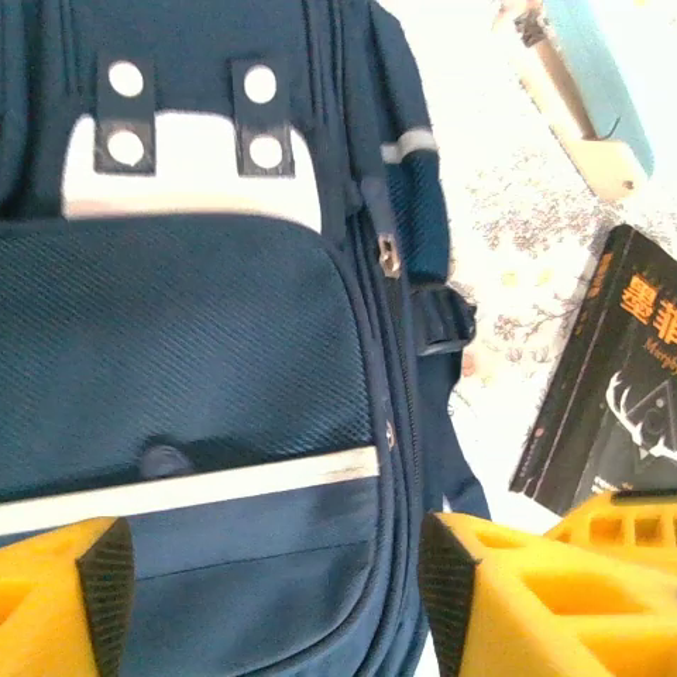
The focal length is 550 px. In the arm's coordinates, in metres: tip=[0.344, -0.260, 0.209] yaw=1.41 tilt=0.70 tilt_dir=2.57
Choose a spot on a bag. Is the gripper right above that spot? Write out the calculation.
Bag: at (209, 325)
Spot straight below the gripper: (187, 495)
Offset right in the picture: about 0.008 m
Offset up in the picture: about 0.056 m
Picture right, in the arm's axes = (cos(yaw), sin(yaw)) = (cos(1.41), sin(1.41)) = (0.160, 0.987)
Picture up, in the arm's axes = (-sin(yaw), cos(yaw)) = (-0.987, 0.160)
Move = offset right * picture right + offset up * picture up = 0.008 * (0.160, 0.987) + 0.056 * (-0.987, 0.160) = (-0.054, 0.017) m
Target = tip + move = (0.344, -0.260) + (-0.054, 0.017) = (0.290, -0.243) m
Distance to move = sqrt((-0.054)^2 + 0.017^2) = 0.057 m
Lined up (within 0.02 m)? 0.057 >= 0.02, so no
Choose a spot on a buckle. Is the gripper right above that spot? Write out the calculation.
Buckle: at (440, 310)
Spot straight below the gripper: (187, 495)
Offset right in the picture: about 0.124 m
Offset up in the picture: about 0.075 m
Picture right, in the arm's axes = (cos(yaw), sin(yaw)) = (cos(1.41), sin(1.41)) = (0.160, 0.987)
Picture up, in the arm's axes = (-sin(yaw), cos(yaw)) = (-0.987, 0.160)
Move = offset right * picture right + offset up * picture up = 0.124 * (0.160, 0.987) + 0.075 * (-0.987, 0.160) = (-0.054, 0.134) m
Target = tip + move = (0.344, -0.260) + (-0.054, 0.134) = (0.290, -0.126) m
Distance to move = sqrt((-0.054)^2 + 0.134^2) = 0.144 m
Lined up (within 0.02 m)? 0.144 >= 0.02, so no
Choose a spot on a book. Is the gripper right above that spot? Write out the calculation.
Book: at (625, 412)
Spot straight below the gripper: (187, 495)
Offset right in the picture: about 0.301 m
Offset up in the picture: about 0.031 m
Picture right, in the arm's axes = (cos(yaw), sin(yaw)) = (cos(1.41), sin(1.41)) = (0.160, 0.987)
Picture up, in the arm's axes = (-sin(yaw), cos(yaw)) = (-0.987, 0.160)
Move = offset right * picture right + offset up * picture up = 0.301 * (0.160, 0.987) + 0.031 * (-0.987, 0.160) = (0.018, 0.302) m
Target = tip + move = (0.344, -0.260) + (0.018, 0.302) = (0.362, 0.042) m
Distance to move = sqrt(0.018^2 + 0.302^2) = 0.303 m
Lined up (within 0.02 m)? 0.303 >= 0.02, so no
